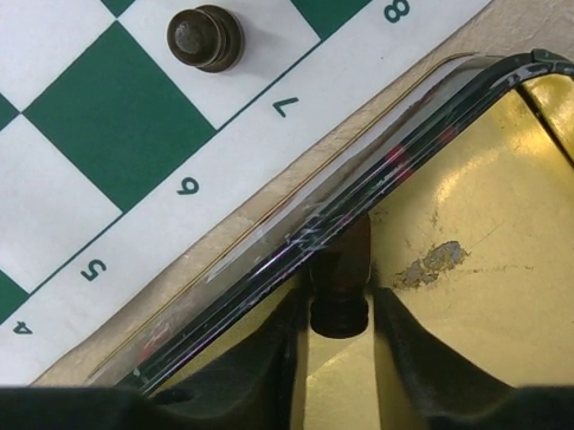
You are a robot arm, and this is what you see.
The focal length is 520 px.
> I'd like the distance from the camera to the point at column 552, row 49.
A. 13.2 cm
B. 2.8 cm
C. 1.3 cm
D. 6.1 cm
A. 13.2 cm
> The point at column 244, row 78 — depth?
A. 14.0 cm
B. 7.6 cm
A. 14.0 cm
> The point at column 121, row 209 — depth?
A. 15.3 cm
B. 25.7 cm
A. 15.3 cm
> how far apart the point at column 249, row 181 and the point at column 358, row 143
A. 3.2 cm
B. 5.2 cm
A. 3.2 cm
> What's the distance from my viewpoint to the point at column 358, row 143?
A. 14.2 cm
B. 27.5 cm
A. 14.2 cm
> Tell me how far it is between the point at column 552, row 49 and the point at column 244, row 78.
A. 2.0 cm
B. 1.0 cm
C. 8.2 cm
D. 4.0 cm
C. 8.2 cm
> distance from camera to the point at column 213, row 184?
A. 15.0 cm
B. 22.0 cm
A. 15.0 cm
